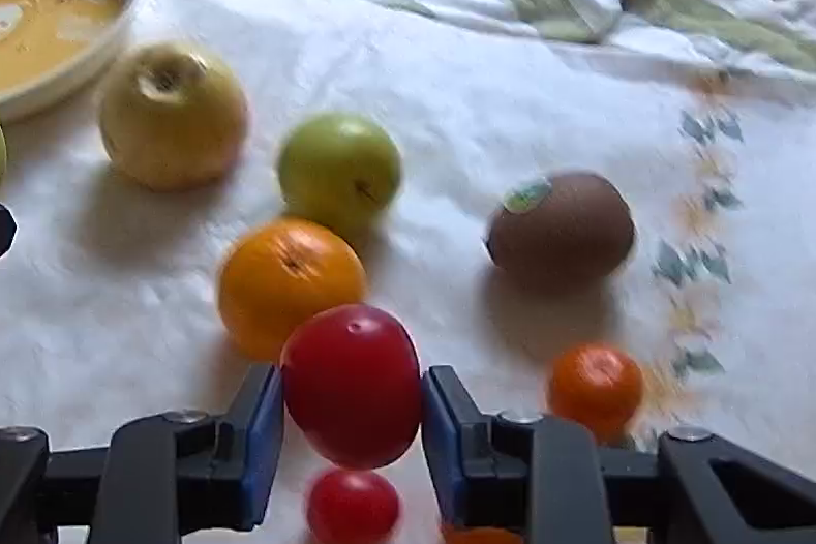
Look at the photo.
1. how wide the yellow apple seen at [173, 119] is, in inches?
2.7 in
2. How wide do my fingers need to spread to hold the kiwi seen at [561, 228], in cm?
6.1 cm
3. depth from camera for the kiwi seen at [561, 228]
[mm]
297 mm
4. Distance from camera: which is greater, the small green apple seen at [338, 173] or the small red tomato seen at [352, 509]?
the small green apple
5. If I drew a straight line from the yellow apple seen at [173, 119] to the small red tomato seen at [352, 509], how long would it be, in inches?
7.1 in
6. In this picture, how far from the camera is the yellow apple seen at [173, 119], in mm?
330 mm
